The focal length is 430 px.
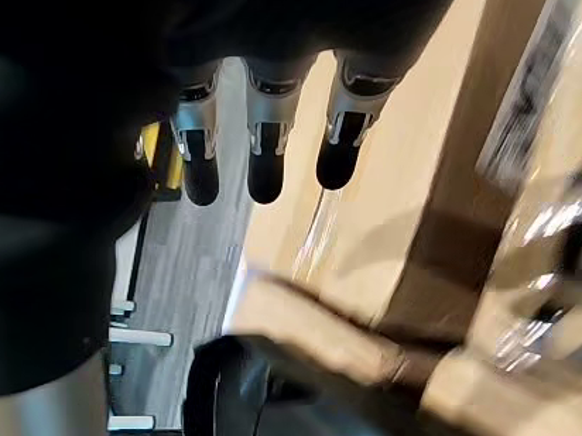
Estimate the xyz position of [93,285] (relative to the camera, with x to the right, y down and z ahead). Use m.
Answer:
(-0.036, 0.012, 0.073)

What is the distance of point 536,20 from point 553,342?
0.13 meters

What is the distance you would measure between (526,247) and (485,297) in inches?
1.05

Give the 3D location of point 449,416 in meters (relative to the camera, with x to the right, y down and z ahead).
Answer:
(0.068, 0.086, 0.186)

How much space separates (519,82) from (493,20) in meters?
0.03

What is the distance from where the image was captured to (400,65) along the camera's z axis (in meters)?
0.10

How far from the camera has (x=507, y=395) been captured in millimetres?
171

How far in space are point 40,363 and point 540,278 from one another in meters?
0.18

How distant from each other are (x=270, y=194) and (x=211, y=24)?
103mm

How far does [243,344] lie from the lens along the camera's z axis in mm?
248

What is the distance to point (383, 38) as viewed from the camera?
84mm

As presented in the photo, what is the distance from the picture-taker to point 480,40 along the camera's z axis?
0.20 metres

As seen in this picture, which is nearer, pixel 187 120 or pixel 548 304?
pixel 187 120

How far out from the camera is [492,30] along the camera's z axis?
0.20m

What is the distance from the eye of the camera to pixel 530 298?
17.8 centimetres

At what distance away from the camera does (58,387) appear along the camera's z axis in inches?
2.98

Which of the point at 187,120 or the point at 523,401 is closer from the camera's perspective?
the point at 187,120

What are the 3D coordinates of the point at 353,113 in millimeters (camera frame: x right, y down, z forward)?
(17, -29, 127)

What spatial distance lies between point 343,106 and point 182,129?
46mm

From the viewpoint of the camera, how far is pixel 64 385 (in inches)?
3.03
